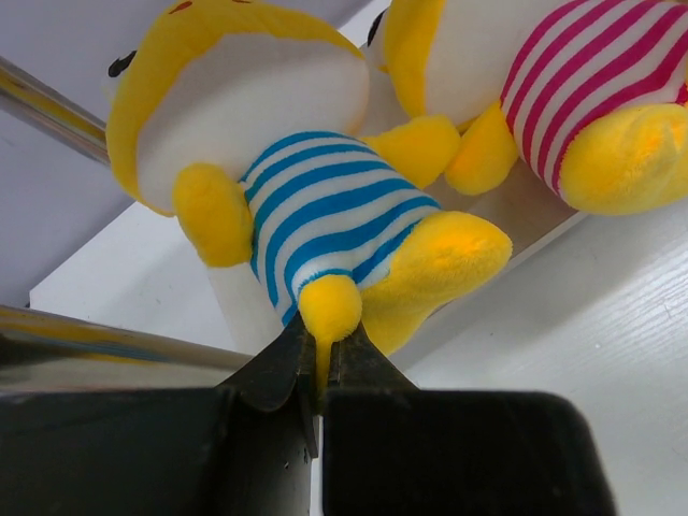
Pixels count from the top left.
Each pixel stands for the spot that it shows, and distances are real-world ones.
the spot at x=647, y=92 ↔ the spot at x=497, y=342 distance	16.4 centimeters
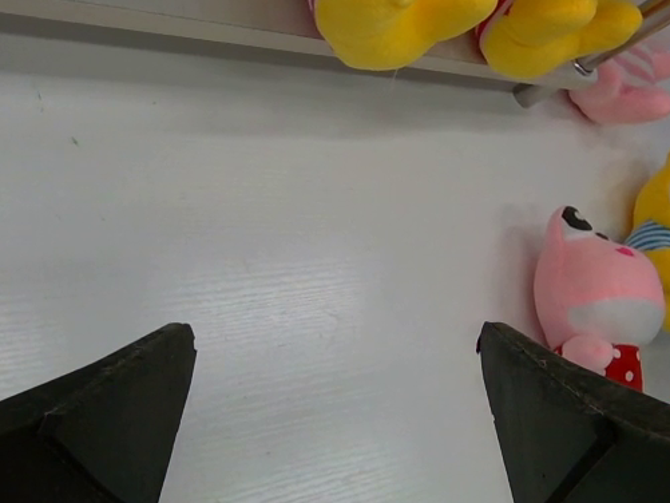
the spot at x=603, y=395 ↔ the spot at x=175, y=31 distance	26.7 centimeters
